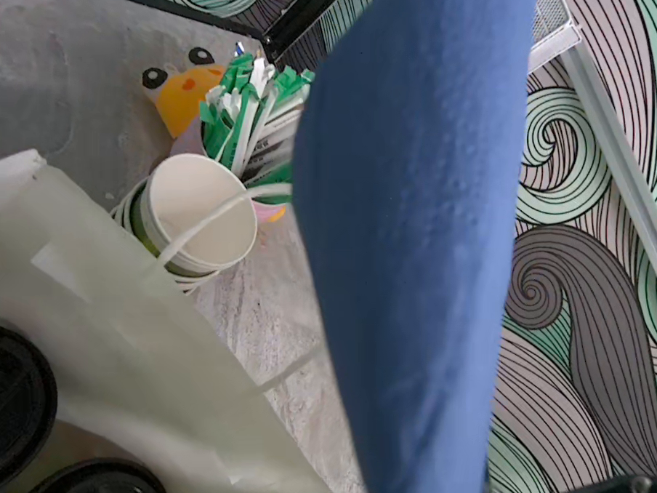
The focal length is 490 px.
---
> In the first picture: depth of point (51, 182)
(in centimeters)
24
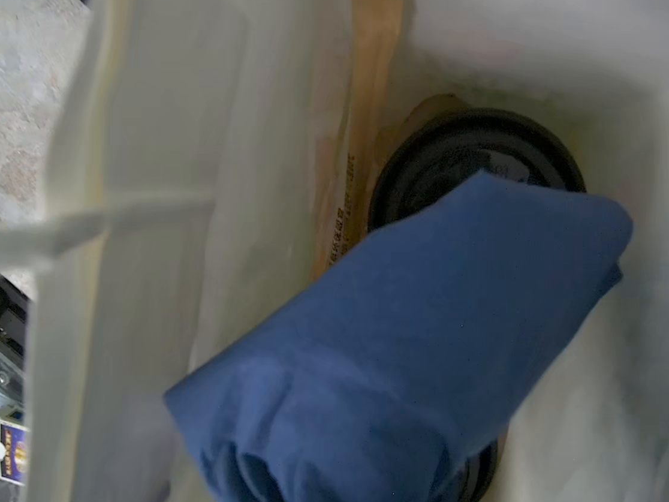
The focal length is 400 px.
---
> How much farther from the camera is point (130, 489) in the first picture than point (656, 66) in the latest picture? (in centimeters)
22
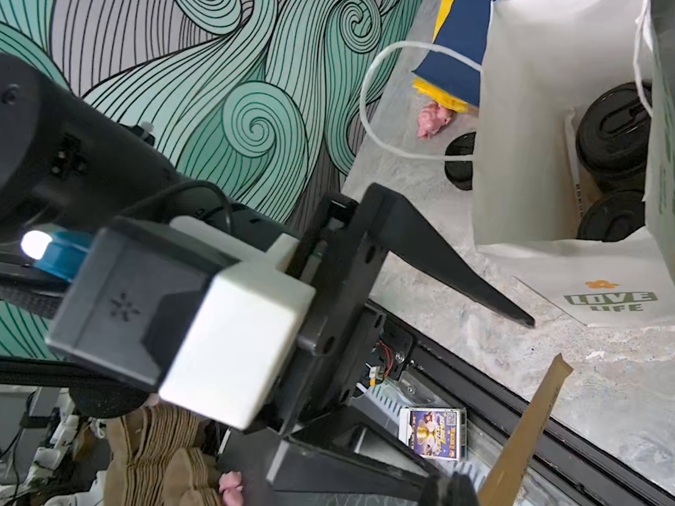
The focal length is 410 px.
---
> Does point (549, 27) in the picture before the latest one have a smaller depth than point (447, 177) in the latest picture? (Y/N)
Y
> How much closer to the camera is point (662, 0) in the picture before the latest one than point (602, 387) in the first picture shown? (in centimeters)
53
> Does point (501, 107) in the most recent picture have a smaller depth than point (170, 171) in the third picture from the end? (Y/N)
Y
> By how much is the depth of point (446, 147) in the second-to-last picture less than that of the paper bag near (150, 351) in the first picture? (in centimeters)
11
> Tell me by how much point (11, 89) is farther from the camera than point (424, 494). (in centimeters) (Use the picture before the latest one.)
27
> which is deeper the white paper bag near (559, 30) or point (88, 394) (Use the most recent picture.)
point (88, 394)
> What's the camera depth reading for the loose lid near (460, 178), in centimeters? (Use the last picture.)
62
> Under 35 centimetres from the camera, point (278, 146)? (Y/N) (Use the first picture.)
N
